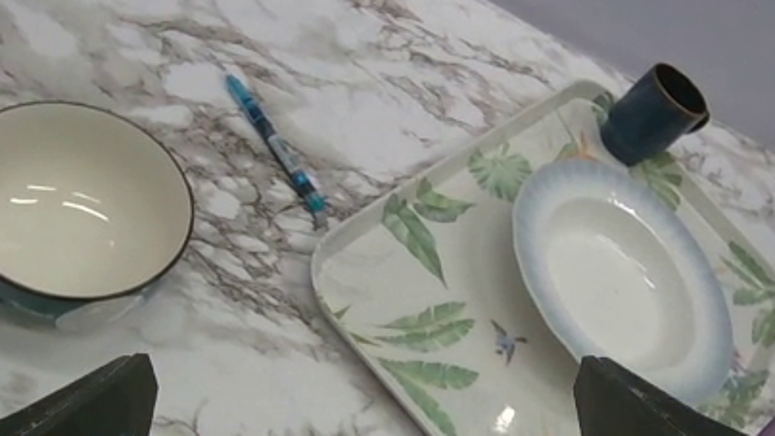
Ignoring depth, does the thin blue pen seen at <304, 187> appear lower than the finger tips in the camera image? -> no
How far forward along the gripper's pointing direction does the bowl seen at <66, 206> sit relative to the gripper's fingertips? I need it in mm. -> 197
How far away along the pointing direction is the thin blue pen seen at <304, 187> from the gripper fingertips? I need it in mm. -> 292
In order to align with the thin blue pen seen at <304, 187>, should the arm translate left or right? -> left
